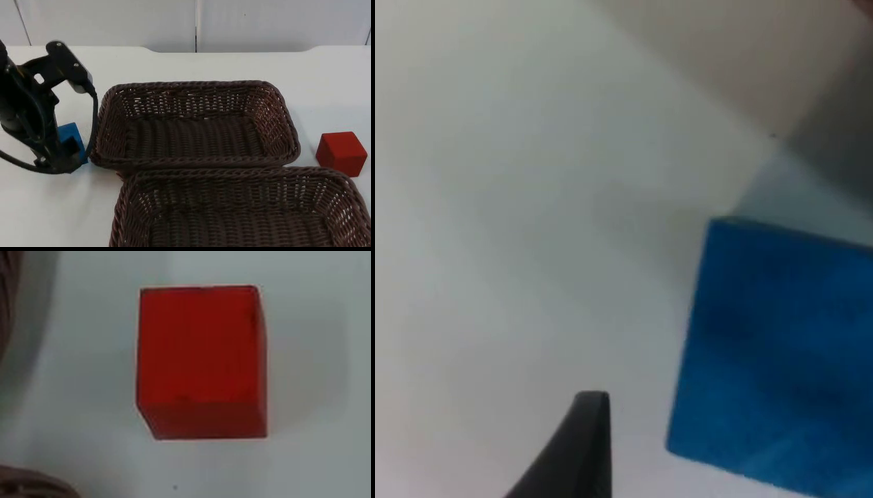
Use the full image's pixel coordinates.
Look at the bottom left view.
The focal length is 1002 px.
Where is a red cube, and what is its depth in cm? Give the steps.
Location: (203, 360)
Edge pixels: (201, 287), (201, 439)
Size in pixels = 439 - 287 = 152 px
Real size ≈ 6.5 cm
Distance = focal length · real size / size in pixels = 1002 · 6.5 / 152 = 42.8 cm
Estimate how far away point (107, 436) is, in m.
0.432
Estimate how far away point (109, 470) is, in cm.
42.6
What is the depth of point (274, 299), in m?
0.454
